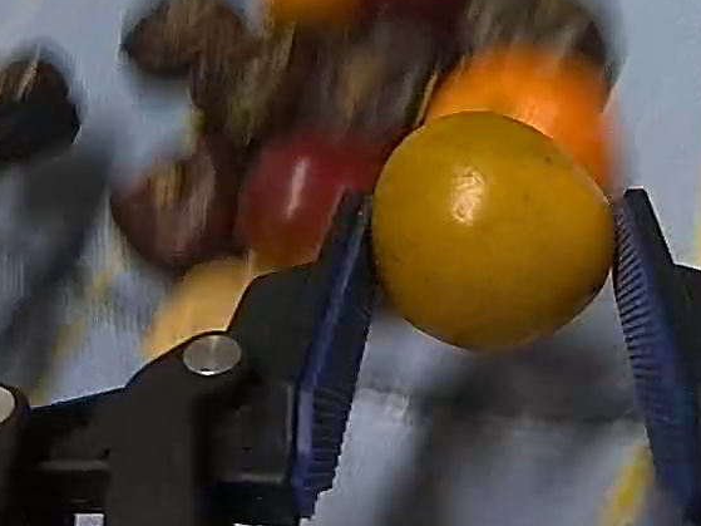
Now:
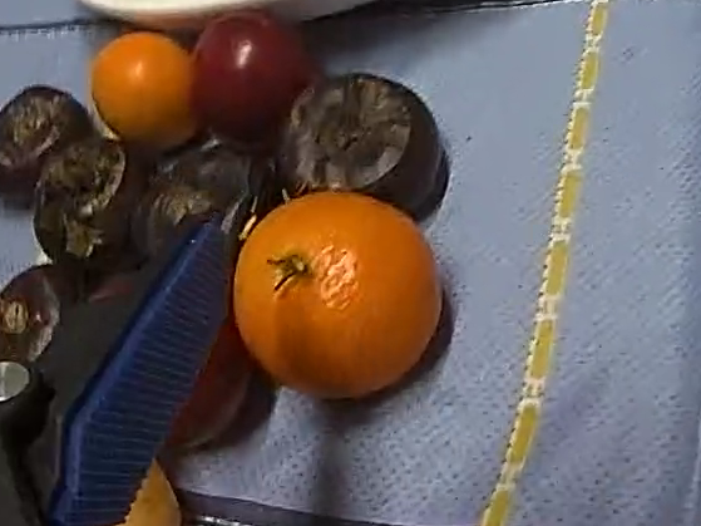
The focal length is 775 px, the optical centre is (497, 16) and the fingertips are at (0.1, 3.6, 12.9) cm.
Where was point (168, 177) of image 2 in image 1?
[340, 61]
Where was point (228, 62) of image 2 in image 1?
out of view
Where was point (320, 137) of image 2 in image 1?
[496, 32]
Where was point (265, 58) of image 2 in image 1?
out of view
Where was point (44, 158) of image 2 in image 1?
[202, 45]
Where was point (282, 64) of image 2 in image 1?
out of view
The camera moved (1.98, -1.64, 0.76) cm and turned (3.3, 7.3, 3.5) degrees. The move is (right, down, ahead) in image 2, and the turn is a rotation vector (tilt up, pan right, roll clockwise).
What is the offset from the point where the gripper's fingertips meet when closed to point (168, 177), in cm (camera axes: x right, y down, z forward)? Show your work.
Match in image 1: (340, 61)
Lens distortion: too large to triangulate
Estimated depth ≈ 18.8 cm
Right of the camera ≈ -8.7 cm
Down from the camera ≈ 4.3 cm
From the fingertips = (right, down, depth) - fingertips = (-8.7, 4.3, 18.8) - (0.1, 3.6, 12.9) = (-8.8, 0.7, 5.9) cm
Between the fingers? no
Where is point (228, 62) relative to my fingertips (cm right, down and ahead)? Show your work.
Match in image 1: out of view, so can't triangulate
Estimated depth ≈ 19.9 cm
Right of the camera ≈ -7.2 cm
Down from the camera ≈ 1.2 cm
From the fingertips = (right, down, depth) - fingertips = (-7.2, 1.2, 19.9) - (0.1, 3.6, 12.9) = (-7.3, -2.4, 7.0) cm
Between the fingers? no
